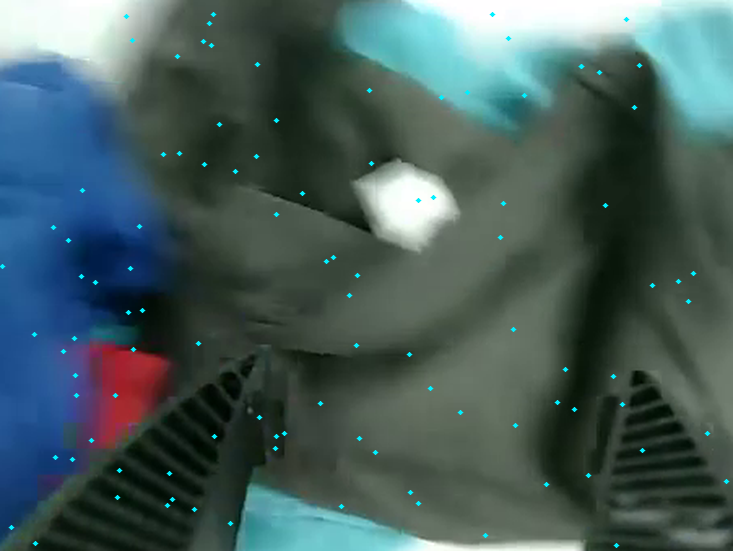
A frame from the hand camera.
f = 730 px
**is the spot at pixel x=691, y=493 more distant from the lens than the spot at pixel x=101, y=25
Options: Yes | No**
No

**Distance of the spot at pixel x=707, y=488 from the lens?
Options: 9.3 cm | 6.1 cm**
9.3 cm

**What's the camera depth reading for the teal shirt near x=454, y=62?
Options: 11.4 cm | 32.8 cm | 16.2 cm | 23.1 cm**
23.1 cm

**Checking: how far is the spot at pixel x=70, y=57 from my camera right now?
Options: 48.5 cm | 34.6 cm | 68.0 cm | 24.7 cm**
24.7 cm

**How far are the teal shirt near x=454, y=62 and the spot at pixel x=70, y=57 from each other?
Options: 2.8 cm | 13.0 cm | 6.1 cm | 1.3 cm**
13.0 cm

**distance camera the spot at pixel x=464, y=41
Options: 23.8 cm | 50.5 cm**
23.8 cm

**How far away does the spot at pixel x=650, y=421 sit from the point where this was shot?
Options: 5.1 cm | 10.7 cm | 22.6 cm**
10.7 cm

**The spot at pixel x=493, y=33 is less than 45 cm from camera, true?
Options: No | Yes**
Yes

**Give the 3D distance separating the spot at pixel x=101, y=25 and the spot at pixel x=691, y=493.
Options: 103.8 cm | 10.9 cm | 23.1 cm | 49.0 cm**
23.1 cm

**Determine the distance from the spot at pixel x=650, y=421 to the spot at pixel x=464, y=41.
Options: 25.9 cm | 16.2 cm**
16.2 cm

